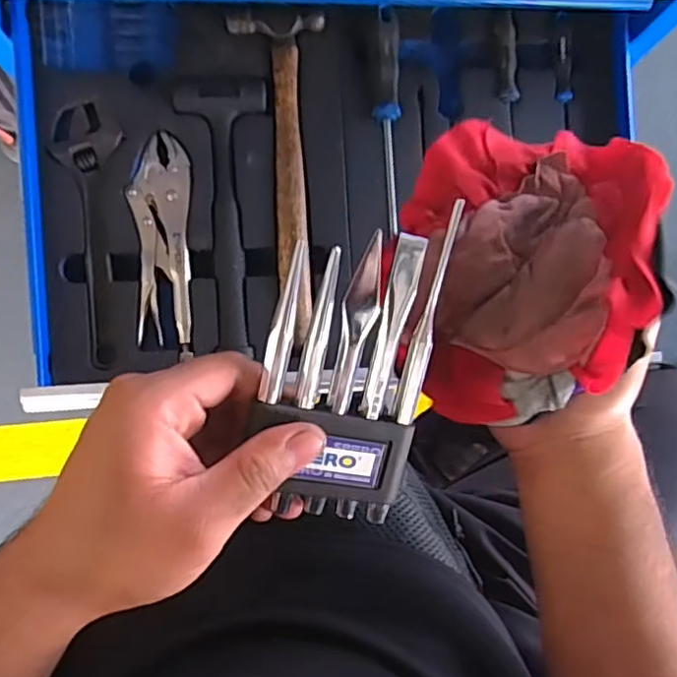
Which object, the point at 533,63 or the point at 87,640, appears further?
the point at 533,63

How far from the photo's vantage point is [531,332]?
0.30 meters

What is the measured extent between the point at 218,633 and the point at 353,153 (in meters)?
0.48

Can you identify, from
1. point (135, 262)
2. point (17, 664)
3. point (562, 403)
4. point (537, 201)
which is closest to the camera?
point (17, 664)

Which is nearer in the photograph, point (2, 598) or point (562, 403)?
point (2, 598)

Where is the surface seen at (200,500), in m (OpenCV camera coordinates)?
(-0.053, 0.062, 0.240)

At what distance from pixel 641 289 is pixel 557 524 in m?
0.13

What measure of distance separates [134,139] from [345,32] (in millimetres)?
236

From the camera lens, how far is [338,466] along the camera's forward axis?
27.5 cm

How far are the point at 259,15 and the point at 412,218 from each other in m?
0.44

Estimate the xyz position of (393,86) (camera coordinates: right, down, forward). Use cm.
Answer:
(5.6, -25.0, 64.8)

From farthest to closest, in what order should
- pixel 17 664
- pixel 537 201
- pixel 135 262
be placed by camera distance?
pixel 135 262, pixel 537 201, pixel 17 664

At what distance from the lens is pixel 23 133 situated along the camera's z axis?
61.8cm

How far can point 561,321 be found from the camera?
288mm

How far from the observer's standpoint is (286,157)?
2.083ft

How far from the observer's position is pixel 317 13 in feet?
2.17

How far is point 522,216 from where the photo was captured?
0.32 meters

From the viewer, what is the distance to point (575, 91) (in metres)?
0.68

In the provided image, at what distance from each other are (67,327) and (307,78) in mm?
339

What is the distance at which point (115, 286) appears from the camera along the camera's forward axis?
0.62 m

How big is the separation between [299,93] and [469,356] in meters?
0.43

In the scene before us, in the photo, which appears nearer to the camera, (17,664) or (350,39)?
(17,664)

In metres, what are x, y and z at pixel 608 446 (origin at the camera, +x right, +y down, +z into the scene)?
(0.130, 0.052, 0.295)
